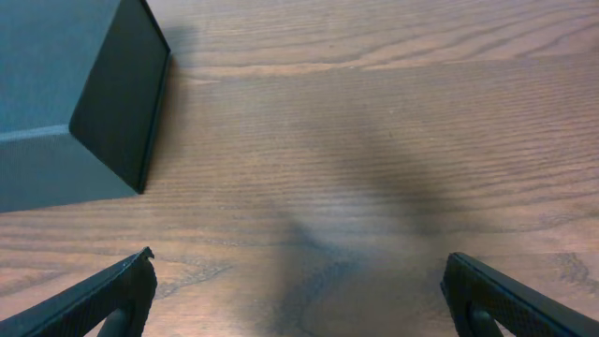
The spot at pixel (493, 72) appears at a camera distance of 11 inches.
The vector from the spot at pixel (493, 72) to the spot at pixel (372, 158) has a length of 6 inches.
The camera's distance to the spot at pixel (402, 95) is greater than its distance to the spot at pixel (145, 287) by 7 inches.
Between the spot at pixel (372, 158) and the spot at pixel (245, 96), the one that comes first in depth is the spot at pixel (372, 158).
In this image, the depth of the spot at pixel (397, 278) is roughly 7 inches.
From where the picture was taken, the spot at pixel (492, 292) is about 3 inches away.
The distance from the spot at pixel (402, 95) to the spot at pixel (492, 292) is 9 inches.
